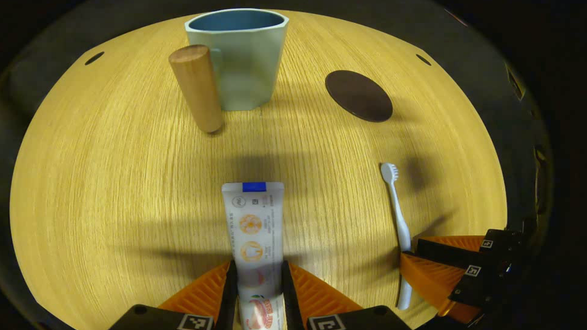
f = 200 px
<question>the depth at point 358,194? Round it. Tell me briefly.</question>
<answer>In this image, the depth of point 358,194 is roughly 0.18m.</answer>
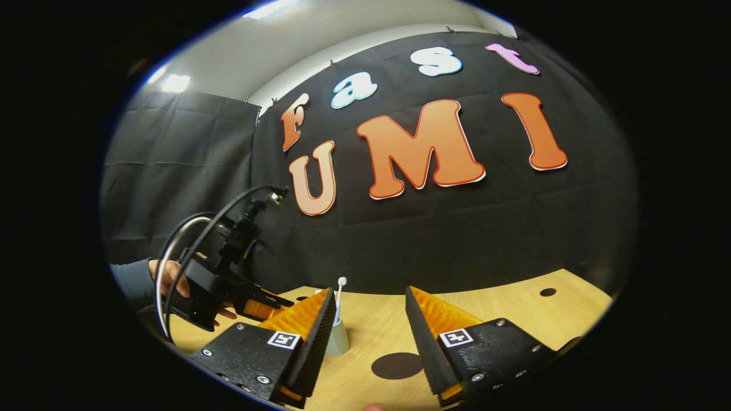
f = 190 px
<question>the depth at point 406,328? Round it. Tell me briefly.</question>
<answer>In this image, the depth of point 406,328 is roughly 0.37m.</answer>
